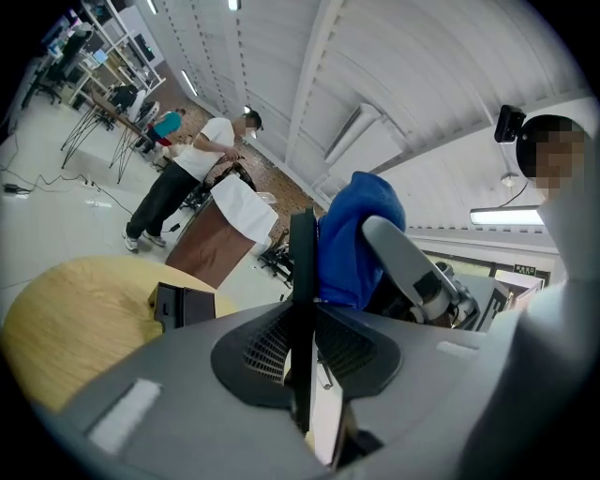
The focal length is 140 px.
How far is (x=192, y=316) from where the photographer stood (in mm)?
195

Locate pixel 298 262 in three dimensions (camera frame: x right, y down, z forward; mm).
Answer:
(-3, 20, 108)

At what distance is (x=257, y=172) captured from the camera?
3979 millimetres

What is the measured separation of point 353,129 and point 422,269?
213.6 cm

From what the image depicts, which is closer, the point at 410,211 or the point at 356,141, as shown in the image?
the point at 356,141

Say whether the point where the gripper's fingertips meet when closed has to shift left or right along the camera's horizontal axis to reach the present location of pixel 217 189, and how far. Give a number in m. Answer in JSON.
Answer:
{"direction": "left", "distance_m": 0.486}

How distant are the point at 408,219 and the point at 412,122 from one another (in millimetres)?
2078

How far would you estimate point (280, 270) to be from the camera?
3.622m

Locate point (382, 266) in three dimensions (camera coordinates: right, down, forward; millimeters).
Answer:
(63, 25, 102)

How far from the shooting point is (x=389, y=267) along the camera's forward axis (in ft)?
0.316

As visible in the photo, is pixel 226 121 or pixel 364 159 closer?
pixel 226 121

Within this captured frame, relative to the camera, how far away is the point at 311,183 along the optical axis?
171.23 inches

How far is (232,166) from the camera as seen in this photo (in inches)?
52.73

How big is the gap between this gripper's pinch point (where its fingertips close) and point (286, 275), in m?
3.719

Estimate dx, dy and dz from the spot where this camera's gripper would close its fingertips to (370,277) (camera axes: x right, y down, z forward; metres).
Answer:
(0.051, -0.017, 0.002)

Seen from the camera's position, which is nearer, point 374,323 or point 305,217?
point 374,323

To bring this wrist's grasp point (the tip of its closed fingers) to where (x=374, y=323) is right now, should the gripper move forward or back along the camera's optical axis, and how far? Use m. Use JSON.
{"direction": "back", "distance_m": 0.049}

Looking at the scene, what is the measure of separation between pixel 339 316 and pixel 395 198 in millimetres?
122

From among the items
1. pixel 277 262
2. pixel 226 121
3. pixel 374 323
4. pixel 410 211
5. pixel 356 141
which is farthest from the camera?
pixel 277 262

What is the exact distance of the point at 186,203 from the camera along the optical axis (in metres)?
2.408

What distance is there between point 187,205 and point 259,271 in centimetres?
211.3

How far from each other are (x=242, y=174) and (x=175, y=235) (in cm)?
131.7

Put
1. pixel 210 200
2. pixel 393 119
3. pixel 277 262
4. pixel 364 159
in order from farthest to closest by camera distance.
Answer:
pixel 277 262 → pixel 364 159 → pixel 393 119 → pixel 210 200

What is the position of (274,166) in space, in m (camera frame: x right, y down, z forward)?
(-0.880, -2.192, 4.162)

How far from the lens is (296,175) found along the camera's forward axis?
14.442 ft

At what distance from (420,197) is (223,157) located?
2.904 m

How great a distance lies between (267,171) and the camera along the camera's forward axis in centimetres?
408.6
